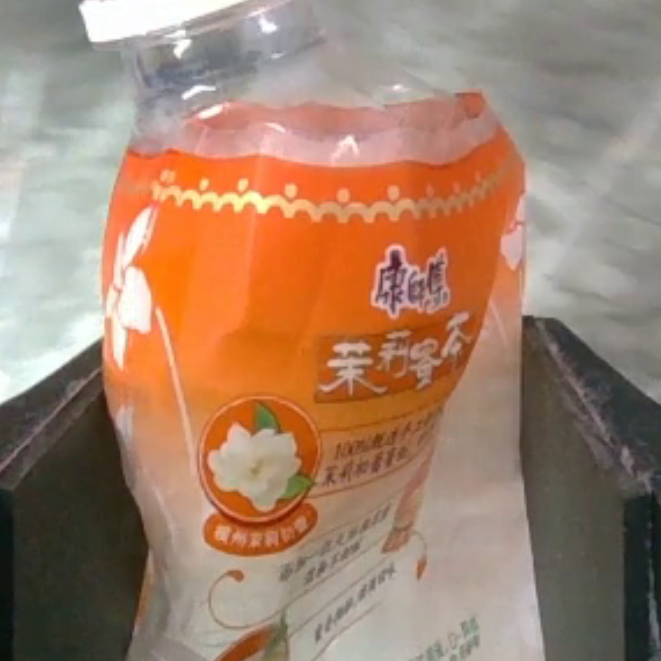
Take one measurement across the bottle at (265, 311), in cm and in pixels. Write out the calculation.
Actual span ~ 4.6 cm
Edges: (105, 320), (519, 298)
Span in the image = sqrt((519 - 105)**2 + (320 - 298)**2) = 415 px
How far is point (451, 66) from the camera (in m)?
0.216
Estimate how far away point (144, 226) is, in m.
0.101
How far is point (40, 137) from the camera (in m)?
0.256
